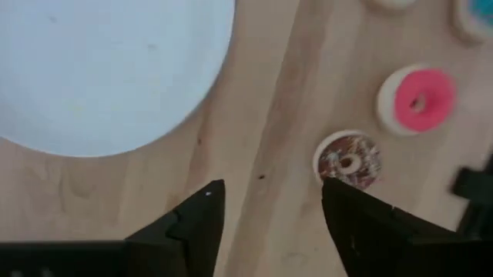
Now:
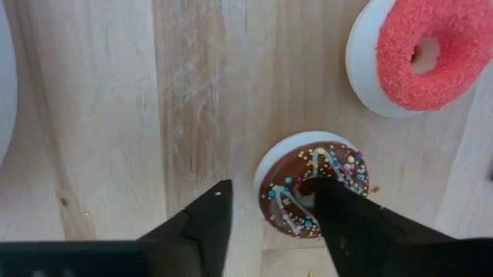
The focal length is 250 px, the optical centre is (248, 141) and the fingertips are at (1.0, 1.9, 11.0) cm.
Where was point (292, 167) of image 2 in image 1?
[342, 144]
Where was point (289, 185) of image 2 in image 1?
[339, 154]
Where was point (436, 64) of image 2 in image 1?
[424, 109]
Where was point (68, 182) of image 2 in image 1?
[207, 130]
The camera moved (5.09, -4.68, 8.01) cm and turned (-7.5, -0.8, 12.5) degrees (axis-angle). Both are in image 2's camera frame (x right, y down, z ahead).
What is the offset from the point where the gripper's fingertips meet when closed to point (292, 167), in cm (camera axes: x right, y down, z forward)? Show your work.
Same point in image 1: (342, 144)
Lens distortion: small
Without the rotation = (342, 144) rotated by (7.5, 0.8, -12.5) degrees = (342, 90)
Disparity in y = 90 - 167 = -77 px
Pixels from centre = 90 - 141 = -51 px
Depth = (focal length * move down - pixels from centre * move ahead) / disparity = (250 * (-4.68) - (-51) * 8.01) / (-77) = (-1170 - (-408.51)) / (-77) = -761.49 / (-77) = 9.9 cm
Right of the camera = (x - centre x) * depth / focal length = (292 - 248) * 9.9 / 250 = 1.7 cm
Down from the camera = (y - centre y) * depth / focal length = (167 - 141) * 9.9 / 250 = 1.0 cm
From the fingertips = (right, down, depth) - fingertips = (1.7, 1.0, 9.9) - (1.0, 1.9, 11.0) = (0.7, -0.9, -1.1) cm
Would closing now pinch that exact spot? maybe
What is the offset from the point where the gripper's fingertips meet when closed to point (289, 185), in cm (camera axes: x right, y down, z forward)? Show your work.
Same point in image 1: (339, 154)
Lens distortion: small
Without the rotation = (339, 154) rotated by (7.5, 0.8, -12.5) degrees = (341, 101)
Disparity in y = 101 - 185 = -84 px
Pixels from centre = 101 - 141 = -40 px
Depth = (focal length * move down - pixels from centre * move ahead) / disparity = (250 * (-4.68) - (-40) * 8.01) / (-84) = (-1170 - (-320.4)) / (-84) = -849.6 / (-84) = 10.1 cm
Right of the camera = (x - centre x) * depth / focal length = (289 - 248) * 10.1 / 250 = 1.7 cm
Down from the camera = (y - centre y) * depth / focal length = (185 - 141) * 10.1 / 250 = 1.8 cm
From the fingertips = (right, down, depth) - fingertips = (1.7, 1.8, 10.1) - (1.0, 1.9, 11.0) = (0.7, -0.1, -0.9) cm
Would closing now pinch that exact spot? yes
